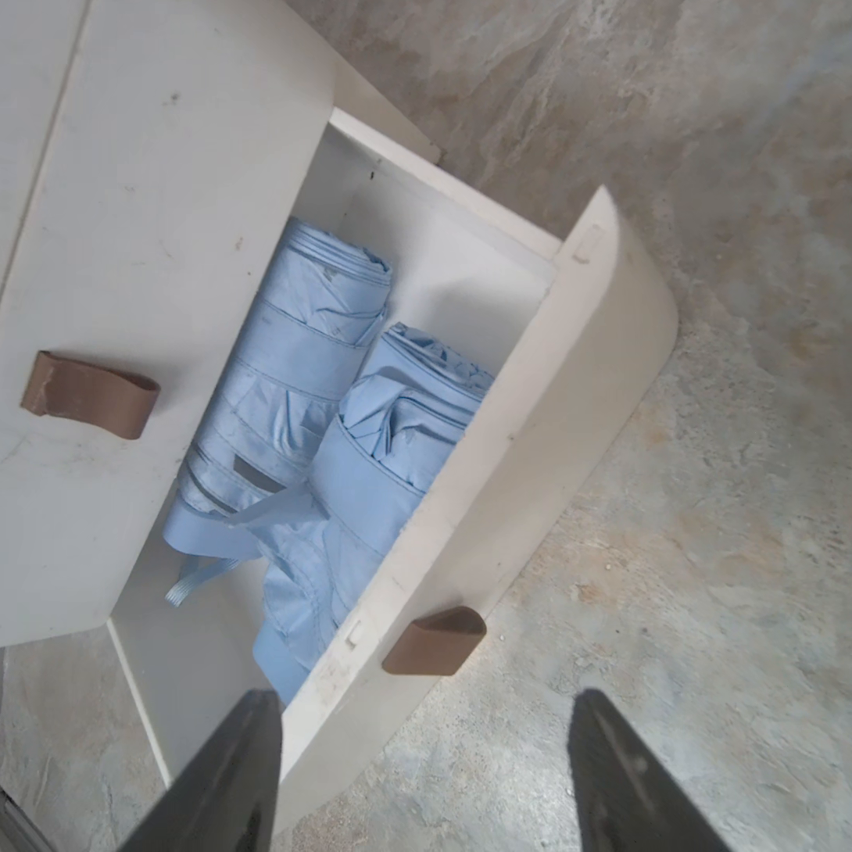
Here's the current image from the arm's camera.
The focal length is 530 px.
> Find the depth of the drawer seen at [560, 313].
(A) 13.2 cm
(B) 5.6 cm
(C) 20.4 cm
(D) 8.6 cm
A
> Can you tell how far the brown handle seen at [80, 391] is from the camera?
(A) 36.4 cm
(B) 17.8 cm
B
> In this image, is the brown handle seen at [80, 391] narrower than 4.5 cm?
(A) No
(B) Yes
B
